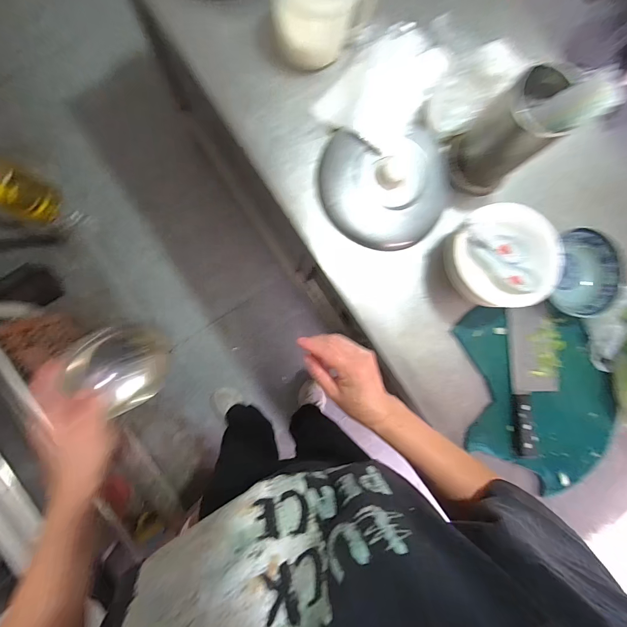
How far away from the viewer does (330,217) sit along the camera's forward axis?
1.718ft

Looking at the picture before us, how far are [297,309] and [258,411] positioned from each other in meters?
0.392

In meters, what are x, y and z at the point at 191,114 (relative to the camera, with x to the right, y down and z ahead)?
(-0.411, -0.672, 1.096)

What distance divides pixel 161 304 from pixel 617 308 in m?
1.257

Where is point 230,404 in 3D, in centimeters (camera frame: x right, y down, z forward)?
(-30.0, 32.7, 117.4)

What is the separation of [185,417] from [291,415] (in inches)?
15.18

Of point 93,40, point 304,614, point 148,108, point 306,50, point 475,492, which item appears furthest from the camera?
point 93,40

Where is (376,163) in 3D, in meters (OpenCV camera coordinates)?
(0.098, -0.233, 0.505)

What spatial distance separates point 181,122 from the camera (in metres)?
1.107

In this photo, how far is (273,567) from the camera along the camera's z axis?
231mm

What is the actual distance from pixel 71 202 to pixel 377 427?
4.695ft

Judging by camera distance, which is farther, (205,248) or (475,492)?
(205,248)

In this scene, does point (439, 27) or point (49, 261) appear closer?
point (439, 27)

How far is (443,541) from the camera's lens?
22.6 cm

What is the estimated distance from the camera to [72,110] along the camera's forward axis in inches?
47.22

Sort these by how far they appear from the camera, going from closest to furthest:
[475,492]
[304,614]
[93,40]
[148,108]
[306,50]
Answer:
[304,614], [475,492], [306,50], [148,108], [93,40]

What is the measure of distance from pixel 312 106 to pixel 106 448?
564mm

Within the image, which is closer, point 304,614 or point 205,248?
point 304,614

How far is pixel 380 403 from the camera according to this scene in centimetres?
37.0

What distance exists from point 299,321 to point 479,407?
716 mm

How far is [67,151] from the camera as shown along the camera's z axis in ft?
4.240

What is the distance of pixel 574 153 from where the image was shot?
561mm

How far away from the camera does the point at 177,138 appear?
1.130 metres
